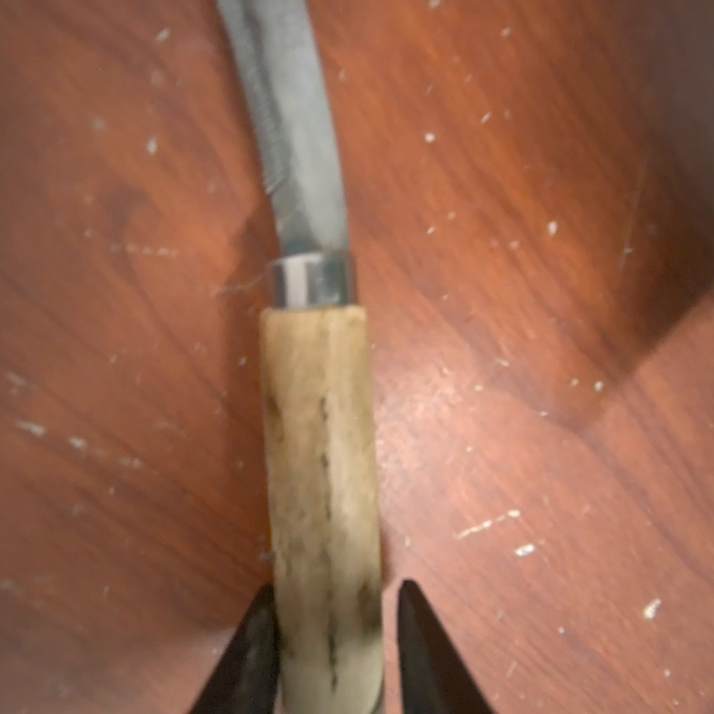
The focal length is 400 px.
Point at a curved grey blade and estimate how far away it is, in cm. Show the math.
Pixel: (269, 25)
Opposite edges: (255, 131), (329, 112)
Apparent span = sqrt((329 - 255)**2 + (131 - 112)**2) = 76 px
Physical span ~ 1.5 cm
Distance from the camera = focal length * physical span / apparent span = 400 * 1.5 / 76 = 7.9 cm
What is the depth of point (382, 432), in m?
0.097
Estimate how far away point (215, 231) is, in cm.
8.1
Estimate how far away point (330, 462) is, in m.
0.075
